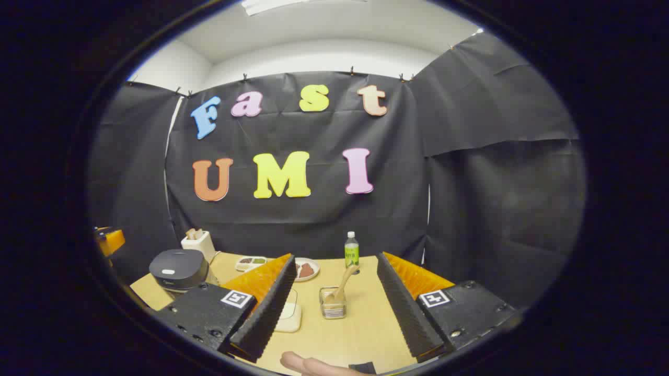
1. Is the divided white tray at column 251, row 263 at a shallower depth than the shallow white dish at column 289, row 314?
no
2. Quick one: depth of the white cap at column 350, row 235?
about 0.716 meters
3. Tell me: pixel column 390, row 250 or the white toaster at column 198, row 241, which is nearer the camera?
the white toaster at column 198, row 241
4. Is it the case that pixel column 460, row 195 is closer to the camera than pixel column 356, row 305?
no
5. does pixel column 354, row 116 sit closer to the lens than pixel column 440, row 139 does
no
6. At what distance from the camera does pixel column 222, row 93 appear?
about 0.814 meters
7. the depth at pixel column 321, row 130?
about 0.993 meters
